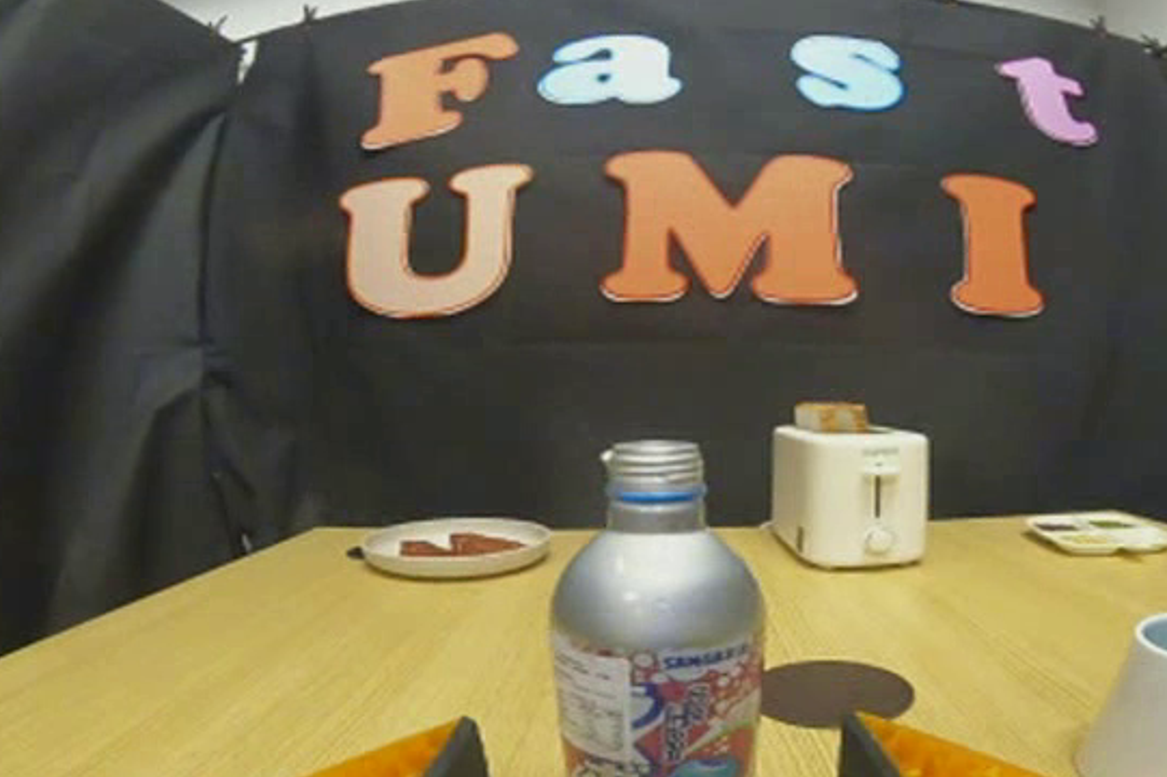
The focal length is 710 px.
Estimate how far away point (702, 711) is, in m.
0.192
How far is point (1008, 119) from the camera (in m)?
0.833
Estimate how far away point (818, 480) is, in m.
0.643
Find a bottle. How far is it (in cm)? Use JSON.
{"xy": [656, 616], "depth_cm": 18.8}
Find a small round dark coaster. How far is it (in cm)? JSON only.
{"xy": [809, 691], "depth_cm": 36.1}
